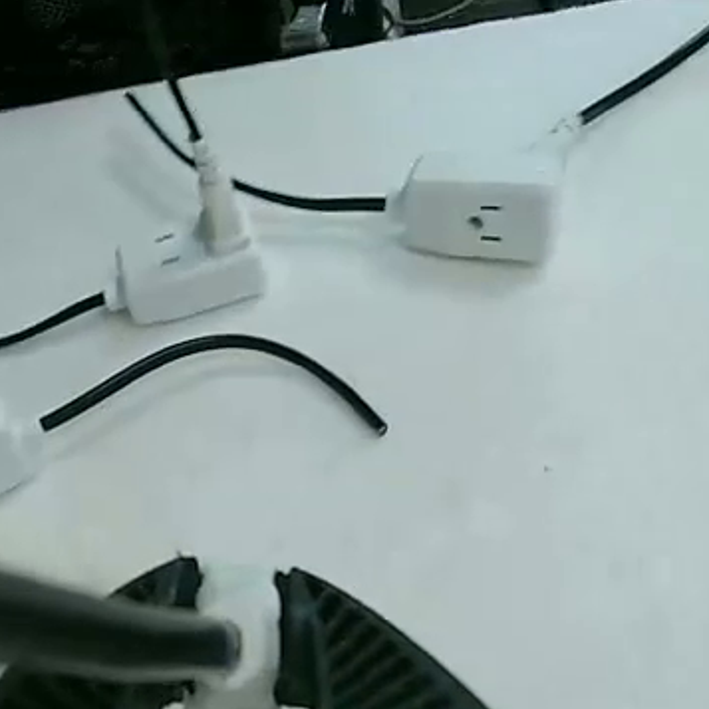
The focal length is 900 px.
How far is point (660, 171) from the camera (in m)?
0.29
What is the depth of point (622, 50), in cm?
32.3
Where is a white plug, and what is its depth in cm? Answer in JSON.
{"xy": [235, 684], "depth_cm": 11.8}
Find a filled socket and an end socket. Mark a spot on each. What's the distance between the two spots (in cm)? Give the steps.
Filled socket: at (189, 277), depth ≈ 28.4 cm
End socket: at (477, 207), depth ≈ 26.9 cm
Offset in the image plane ≈ 8.8 cm
Depth offset = 28.4 − 26.9 = 1.5 cm
Total distance = √(offset in the image plane² + depth offset²) = √(8.8² + 1.5²) = 8.9 cm
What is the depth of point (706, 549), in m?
0.22
